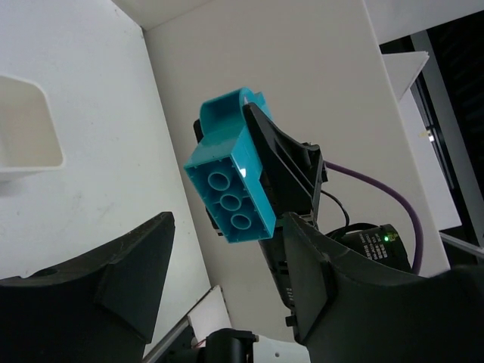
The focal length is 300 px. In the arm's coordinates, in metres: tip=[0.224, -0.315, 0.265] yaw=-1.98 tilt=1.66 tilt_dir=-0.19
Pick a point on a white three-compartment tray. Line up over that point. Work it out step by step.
White three-compartment tray: at (31, 150)
Spot straight below the gripper: left of the picture
Error right in the picture: about -0.028 m, ignoring height (the point only appears right of the landing spot because of the viewpoint)
Error up in the picture: about 0.172 m
Picture right, in the arm's axes = (cos(yaw), sin(yaw)) = (cos(-1.98), sin(-1.98)) = (-0.398, -0.917)
Picture up, in the arm's axes = (-sin(yaw), cos(yaw)) = (0.917, -0.398)
Move = error right * picture right + error up * picture up = -0.028 * (-0.398, -0.917) + 0.172 * (0.917, -0.398) = (0.169, -0.043) m
Target = tip + move = (0.224, -0.315) + (0.169, -0.043) = (0.393, -0.358) m
Length of the move = sqrt(0.169^2 + (-0.043)^2) = 0.174 m
Lined up already (within 0.02 m)? 0.174 >= 0.02, so no
